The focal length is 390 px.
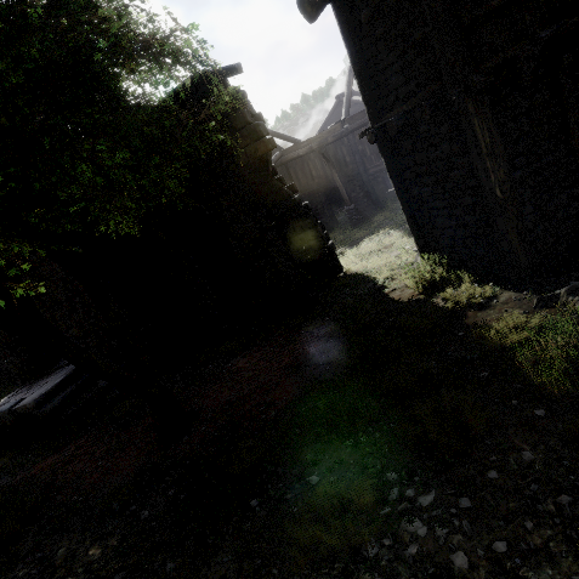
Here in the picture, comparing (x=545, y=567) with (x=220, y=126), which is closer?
(x=545, y=567)

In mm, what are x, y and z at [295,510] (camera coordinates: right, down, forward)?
(92, 2502, 4429)

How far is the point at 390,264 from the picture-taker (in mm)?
12789

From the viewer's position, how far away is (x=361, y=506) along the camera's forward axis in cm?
396

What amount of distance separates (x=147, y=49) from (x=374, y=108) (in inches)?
207

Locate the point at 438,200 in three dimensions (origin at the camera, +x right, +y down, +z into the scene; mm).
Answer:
(3185, -1881, 7991)

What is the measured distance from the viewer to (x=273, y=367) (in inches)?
338

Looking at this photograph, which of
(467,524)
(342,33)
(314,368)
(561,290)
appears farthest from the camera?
(342,33)

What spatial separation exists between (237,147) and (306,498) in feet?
26.4

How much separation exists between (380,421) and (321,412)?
0.99m

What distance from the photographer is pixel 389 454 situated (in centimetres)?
459

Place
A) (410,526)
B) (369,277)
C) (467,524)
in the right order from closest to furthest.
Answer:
(467,524) < (410,526) < (369,277)

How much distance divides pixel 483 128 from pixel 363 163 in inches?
668

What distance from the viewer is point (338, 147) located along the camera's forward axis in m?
22.8

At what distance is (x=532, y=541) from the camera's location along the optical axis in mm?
2990

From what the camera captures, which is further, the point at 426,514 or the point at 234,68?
the point at 234,68

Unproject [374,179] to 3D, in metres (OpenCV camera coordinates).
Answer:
(5.10, -6.52, 22.49)

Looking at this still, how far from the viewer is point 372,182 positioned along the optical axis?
74.3 ft

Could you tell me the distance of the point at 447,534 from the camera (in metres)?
3.38

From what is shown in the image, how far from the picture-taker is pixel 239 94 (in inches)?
340

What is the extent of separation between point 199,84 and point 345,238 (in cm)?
1171

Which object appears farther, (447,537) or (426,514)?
(426,514)

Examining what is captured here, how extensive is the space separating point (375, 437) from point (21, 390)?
13.3 m
